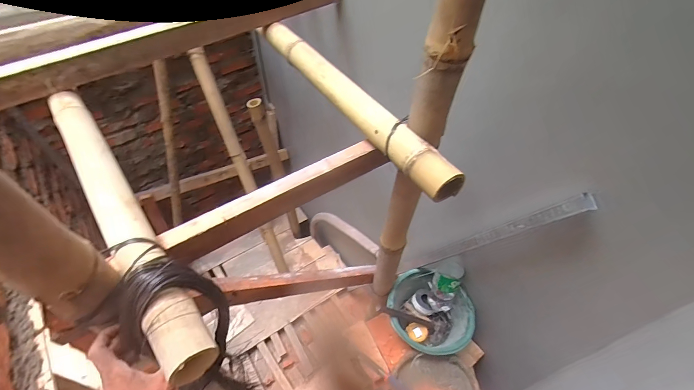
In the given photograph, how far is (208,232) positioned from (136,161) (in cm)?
131.5

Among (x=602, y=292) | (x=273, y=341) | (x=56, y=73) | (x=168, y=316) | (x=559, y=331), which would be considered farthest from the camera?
(x=273, y=341)

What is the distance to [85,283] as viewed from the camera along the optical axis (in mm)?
366

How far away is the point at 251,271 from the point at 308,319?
0.426 meters

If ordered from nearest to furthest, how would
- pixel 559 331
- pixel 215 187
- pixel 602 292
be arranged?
pixel 602 292 → pixel 559 331 → pixel 215 187

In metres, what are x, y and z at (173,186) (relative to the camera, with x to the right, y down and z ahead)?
(-0.837, -0.042, 1.619)

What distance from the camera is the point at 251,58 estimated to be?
1.567 m

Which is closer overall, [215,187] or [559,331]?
[559,331]

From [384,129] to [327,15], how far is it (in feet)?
2.012

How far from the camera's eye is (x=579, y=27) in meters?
0.507

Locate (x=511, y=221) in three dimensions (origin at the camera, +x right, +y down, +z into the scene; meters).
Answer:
(0.371, 0.059, 0.754)

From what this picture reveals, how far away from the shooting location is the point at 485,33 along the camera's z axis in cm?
72.5

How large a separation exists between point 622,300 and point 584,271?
8.1cm

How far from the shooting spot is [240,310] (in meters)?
1.736

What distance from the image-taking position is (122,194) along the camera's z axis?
1.630 feet

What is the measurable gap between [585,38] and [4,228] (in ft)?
2.398

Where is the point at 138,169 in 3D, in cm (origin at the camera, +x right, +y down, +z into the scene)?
(-99.4, -12.2, 160.2)

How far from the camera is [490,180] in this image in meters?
0.774

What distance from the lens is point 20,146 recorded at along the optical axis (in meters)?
1.125

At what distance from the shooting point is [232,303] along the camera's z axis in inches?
27.49

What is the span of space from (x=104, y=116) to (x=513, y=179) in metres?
1.551

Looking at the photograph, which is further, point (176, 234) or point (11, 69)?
point (11, 69)
